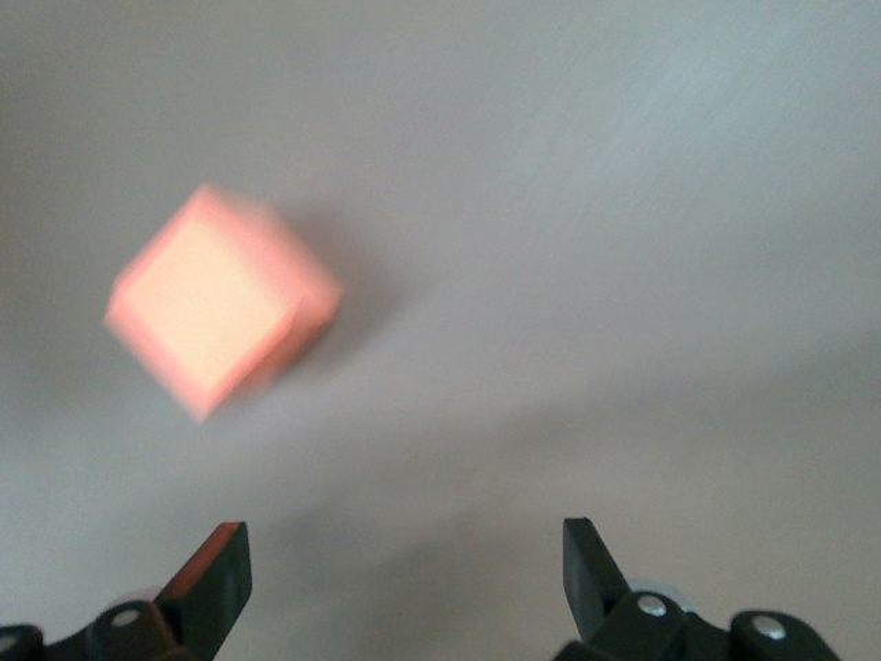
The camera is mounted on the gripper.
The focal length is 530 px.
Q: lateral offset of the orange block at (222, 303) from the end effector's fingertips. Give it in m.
0.072 meters left
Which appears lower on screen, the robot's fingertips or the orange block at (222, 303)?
the robot's fingertips
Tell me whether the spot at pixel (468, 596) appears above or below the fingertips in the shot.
below
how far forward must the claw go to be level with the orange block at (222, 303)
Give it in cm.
4.5 centimeters
